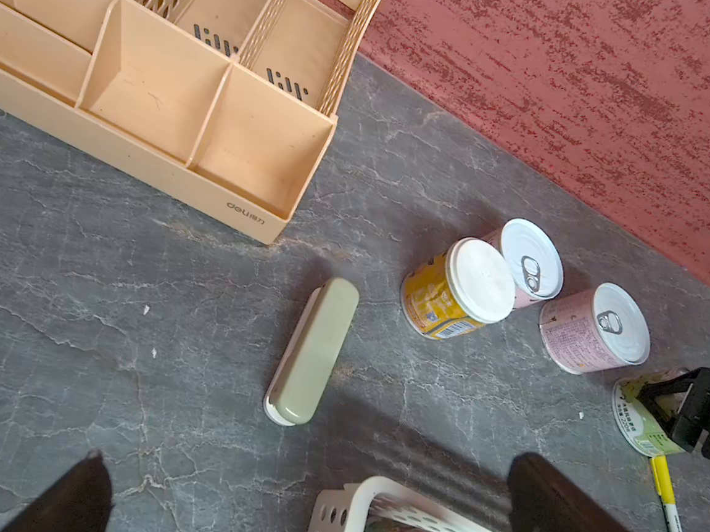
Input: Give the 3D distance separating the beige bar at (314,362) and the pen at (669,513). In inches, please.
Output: 16.0 in or so.
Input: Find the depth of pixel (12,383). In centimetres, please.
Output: 23.1 cm.
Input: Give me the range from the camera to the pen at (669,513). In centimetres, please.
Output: Estimated at 45.8 cm.
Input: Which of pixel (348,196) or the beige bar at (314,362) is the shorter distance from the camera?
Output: The beige bar at (314,362) is closer.
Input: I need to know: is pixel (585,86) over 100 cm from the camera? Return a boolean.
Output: False
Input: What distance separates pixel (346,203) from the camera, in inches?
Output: Approximately 15.9 in.
